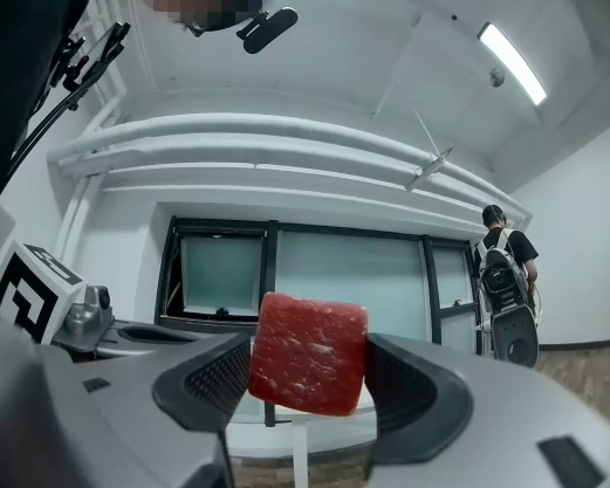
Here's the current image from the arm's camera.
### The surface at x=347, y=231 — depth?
About 161 cm

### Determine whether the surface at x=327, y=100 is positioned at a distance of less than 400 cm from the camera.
Yes

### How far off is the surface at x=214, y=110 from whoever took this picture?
About 139 cm

